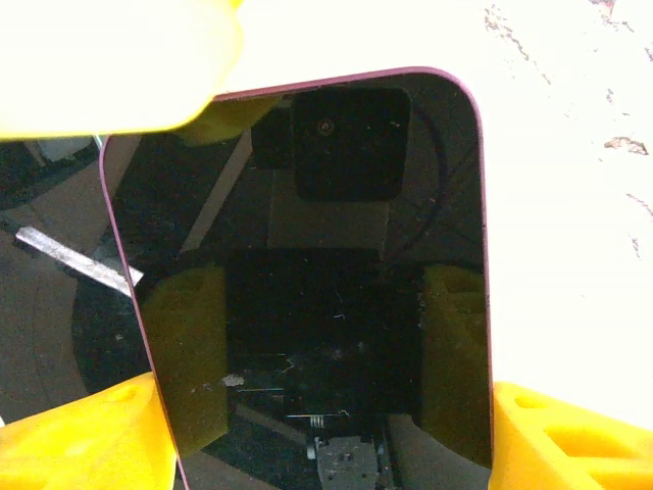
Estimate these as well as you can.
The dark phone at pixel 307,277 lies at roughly 3.1 inches from the camera.
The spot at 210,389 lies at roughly 3.4 inches from the camera.
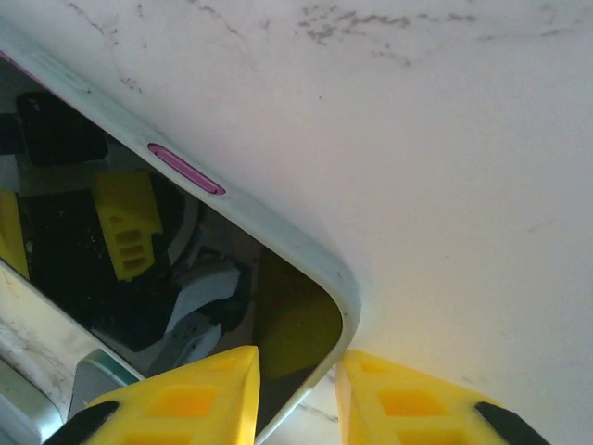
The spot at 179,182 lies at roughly 3.3 inches from the camera.
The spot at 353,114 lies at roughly 2.8 inches from the camera.
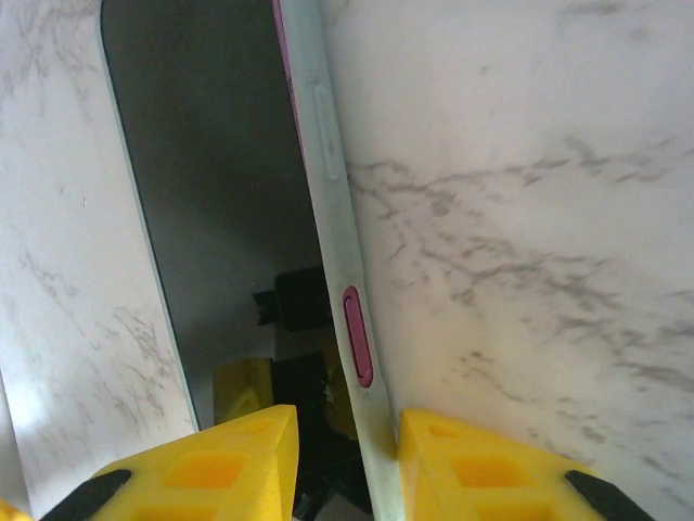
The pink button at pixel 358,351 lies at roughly 3.5 inches from the camera.
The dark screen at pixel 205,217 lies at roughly 4.3 inches from the camera.
